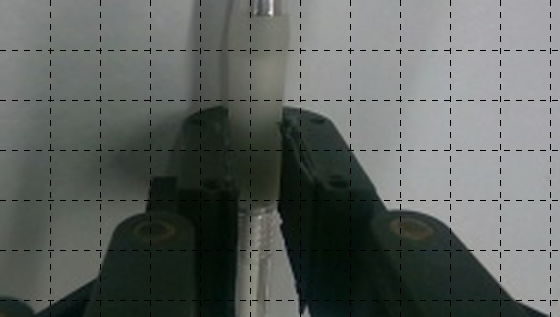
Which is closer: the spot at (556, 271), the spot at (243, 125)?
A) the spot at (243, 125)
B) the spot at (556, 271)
A
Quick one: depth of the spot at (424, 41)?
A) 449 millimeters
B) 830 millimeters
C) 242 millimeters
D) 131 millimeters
D
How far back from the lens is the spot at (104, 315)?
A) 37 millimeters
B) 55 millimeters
B
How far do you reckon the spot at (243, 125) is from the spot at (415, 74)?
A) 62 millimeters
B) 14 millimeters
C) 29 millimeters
A
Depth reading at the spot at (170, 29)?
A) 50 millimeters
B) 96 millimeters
B
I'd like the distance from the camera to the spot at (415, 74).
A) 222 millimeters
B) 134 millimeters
B
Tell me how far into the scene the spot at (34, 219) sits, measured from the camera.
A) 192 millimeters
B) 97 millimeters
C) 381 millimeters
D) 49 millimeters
B
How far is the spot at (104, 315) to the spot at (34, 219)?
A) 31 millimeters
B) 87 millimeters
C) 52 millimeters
C
